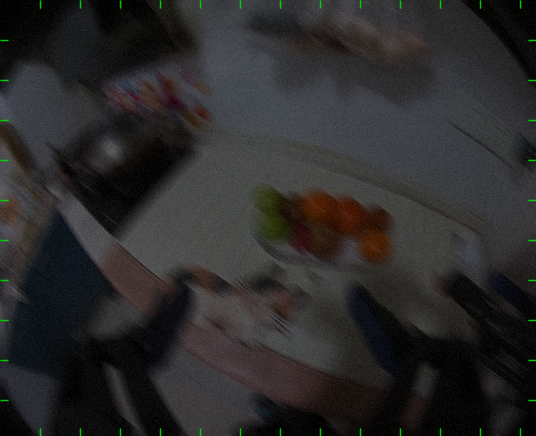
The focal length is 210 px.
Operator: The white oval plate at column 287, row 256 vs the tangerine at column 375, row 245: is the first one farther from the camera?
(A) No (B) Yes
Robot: B
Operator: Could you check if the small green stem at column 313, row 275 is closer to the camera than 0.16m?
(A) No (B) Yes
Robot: A
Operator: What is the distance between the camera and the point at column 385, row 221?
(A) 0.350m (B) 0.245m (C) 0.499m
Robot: A
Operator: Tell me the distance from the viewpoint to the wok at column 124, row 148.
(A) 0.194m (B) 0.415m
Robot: B
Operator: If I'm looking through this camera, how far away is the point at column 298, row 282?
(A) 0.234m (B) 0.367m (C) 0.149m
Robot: B
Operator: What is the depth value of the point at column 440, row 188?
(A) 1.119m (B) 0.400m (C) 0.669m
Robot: B
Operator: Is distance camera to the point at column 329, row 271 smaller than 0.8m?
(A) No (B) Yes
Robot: B
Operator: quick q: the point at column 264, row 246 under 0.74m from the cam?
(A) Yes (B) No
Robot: A
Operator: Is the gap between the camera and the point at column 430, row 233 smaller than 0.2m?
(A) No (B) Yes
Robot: A
